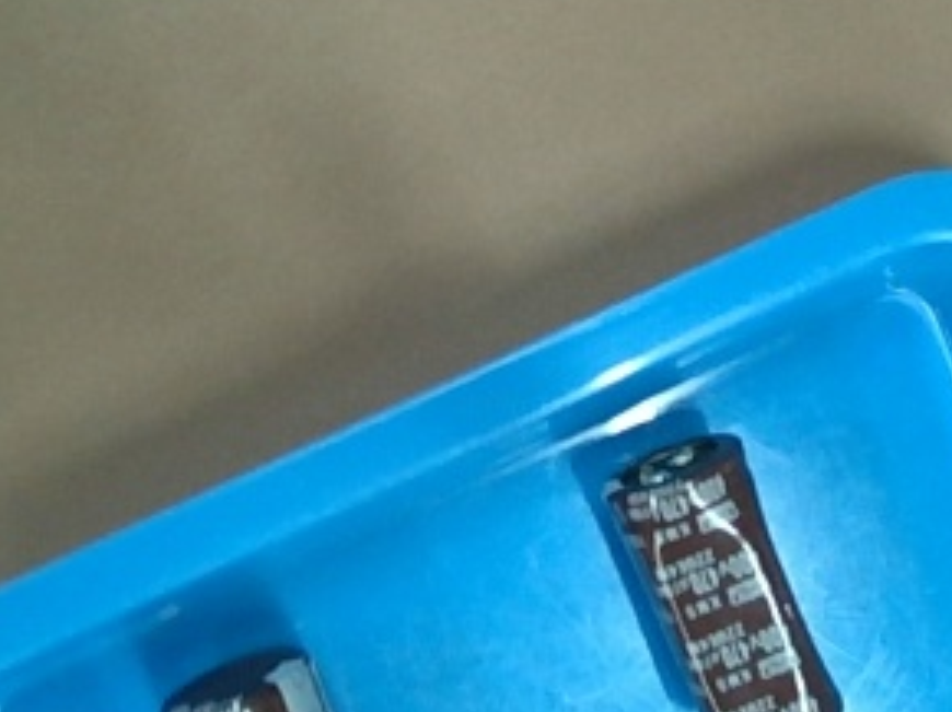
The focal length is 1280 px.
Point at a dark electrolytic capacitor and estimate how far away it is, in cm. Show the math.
Pixel: (691, 516)
Edges: (666, 626), (785, 579)
Size in the image = sqrt((785 - 666)^2 + (626 - 579)^2) = 128 px
Actual size ≈ 2.5 cm
Depth = focal length * actual size / size in the image = 1280 * 2.5 / 128 = 25.0 cm
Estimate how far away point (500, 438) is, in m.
0.23
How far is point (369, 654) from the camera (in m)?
0.26
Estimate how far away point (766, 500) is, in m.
0.28
